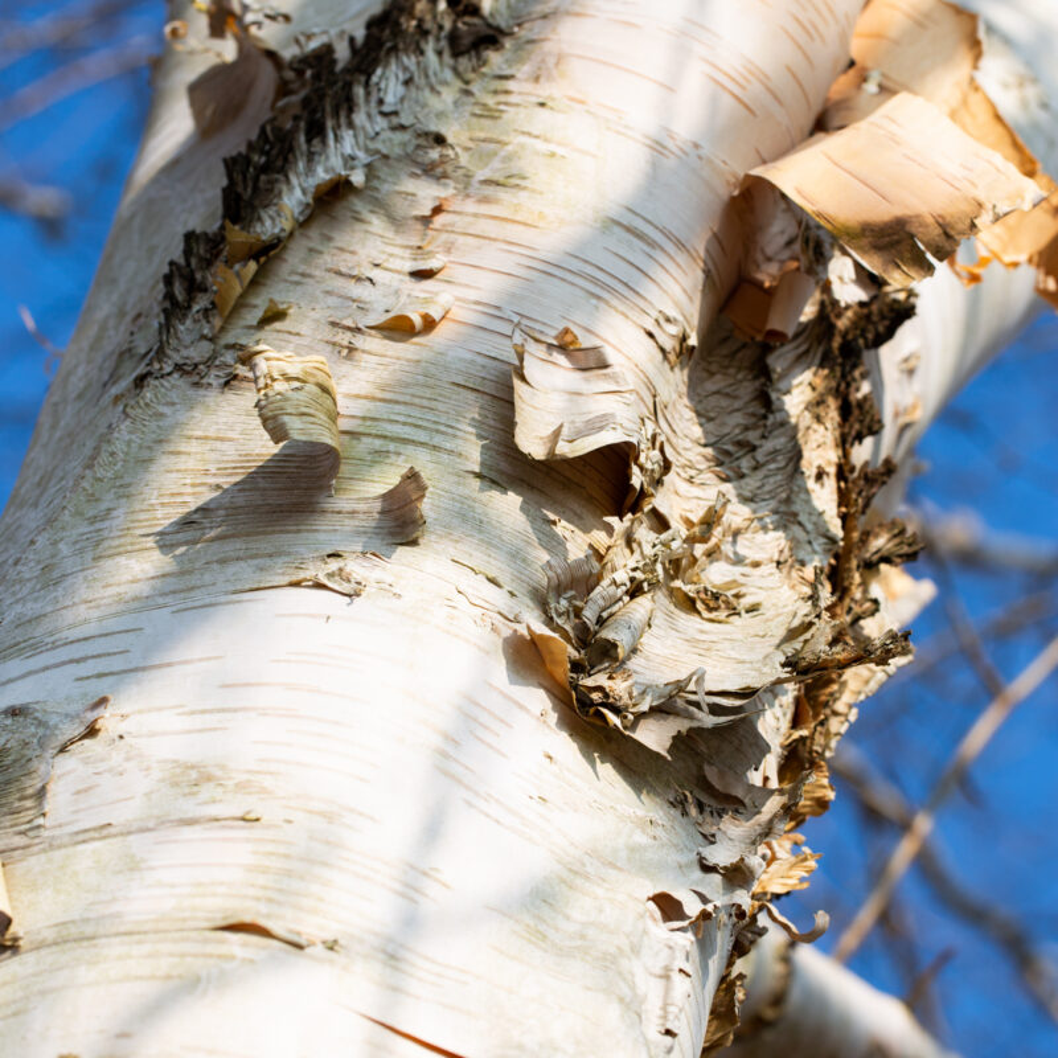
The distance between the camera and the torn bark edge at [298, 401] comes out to 38.7 centimeters.
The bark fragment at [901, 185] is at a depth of 45.6 centimeters.
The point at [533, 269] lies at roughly 42.8 centimeters from the camera.
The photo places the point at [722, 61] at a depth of 47.2 centimeters.
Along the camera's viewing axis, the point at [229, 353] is 42.2 centimeters out.
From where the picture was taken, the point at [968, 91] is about 52.6 centimeters away.
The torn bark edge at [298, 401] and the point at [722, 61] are 18.4 centimeters apart.
